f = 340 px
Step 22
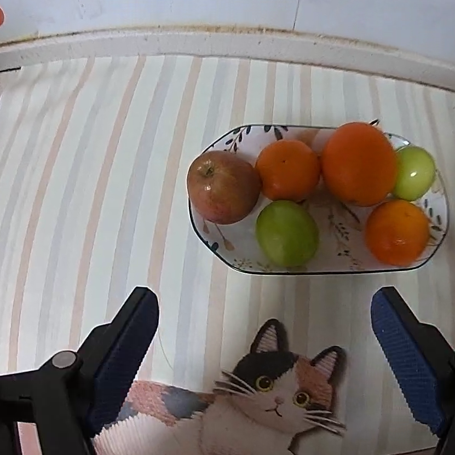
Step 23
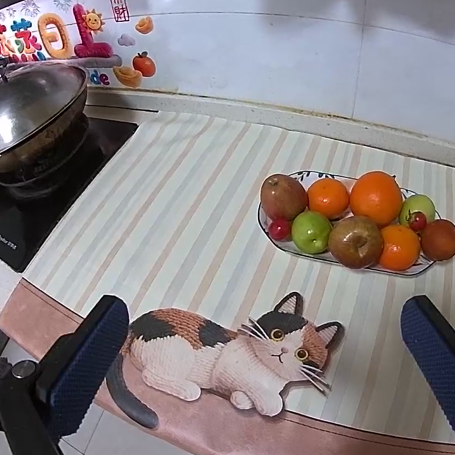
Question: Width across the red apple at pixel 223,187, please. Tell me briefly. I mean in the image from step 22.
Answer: About 65 millimeters across.

